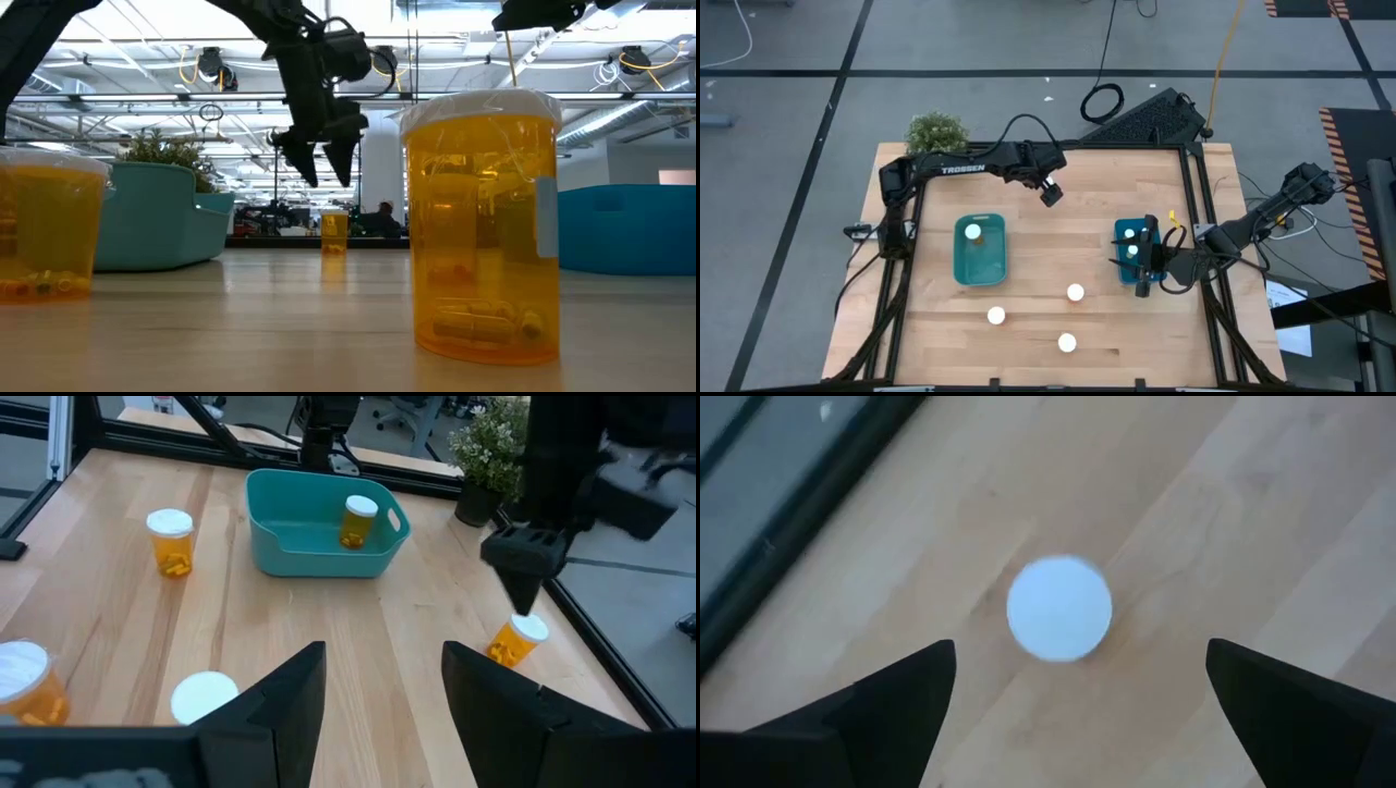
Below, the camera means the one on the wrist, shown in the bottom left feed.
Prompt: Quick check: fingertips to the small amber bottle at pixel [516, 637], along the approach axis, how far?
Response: Approximately 9.9 inches

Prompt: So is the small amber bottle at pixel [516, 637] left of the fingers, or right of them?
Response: Right

